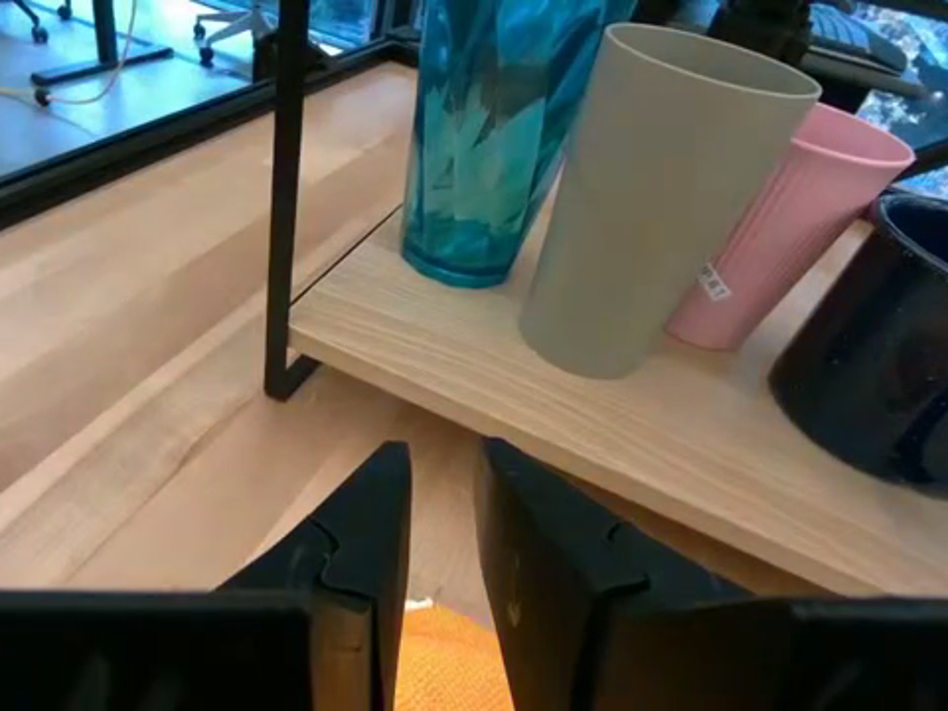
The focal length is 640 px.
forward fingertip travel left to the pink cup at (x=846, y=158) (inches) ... 6.1
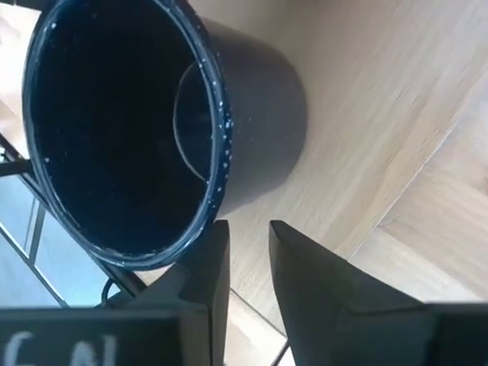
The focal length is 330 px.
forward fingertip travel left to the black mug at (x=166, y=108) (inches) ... 4.0
